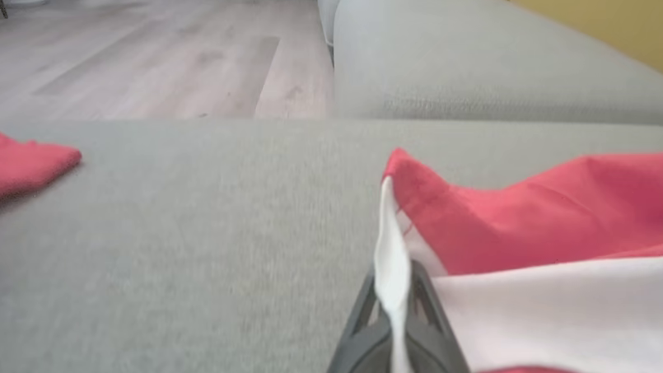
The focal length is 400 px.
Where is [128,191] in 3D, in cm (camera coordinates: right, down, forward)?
(-11.0, 0.4, 24.0)

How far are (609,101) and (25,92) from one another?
1.685 m

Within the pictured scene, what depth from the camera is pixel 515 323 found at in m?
0.093

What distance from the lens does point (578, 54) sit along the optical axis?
0.641m

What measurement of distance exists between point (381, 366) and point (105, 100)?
1.561m

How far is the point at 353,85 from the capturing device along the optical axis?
675 mm

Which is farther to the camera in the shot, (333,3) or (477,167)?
(333,3)

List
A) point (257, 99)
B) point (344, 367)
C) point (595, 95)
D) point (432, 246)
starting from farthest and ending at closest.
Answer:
point (257, 99)
point (595, 95)
point (432, 246)
point (344, 367)

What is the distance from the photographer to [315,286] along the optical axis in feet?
0.554

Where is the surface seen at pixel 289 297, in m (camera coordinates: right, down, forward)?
(-0.017, 0.045, 0.164)

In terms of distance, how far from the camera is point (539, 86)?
0.537 metres

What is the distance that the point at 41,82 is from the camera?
156.1cm

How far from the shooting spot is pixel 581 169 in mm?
141

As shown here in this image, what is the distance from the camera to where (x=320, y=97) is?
149.4 cm

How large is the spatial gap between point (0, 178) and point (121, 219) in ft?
0.232

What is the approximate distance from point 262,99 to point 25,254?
1309 mm

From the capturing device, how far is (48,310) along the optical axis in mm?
165

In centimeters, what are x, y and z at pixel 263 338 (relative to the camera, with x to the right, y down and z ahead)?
(-2.5, 5.6, 14.8)

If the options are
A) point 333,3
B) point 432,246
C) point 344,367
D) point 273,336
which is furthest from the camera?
point 333,3

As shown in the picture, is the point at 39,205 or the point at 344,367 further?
the point at 39,205

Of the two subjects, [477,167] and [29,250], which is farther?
[477,167]

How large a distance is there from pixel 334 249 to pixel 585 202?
0.108 metres

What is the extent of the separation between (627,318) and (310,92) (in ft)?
4.913
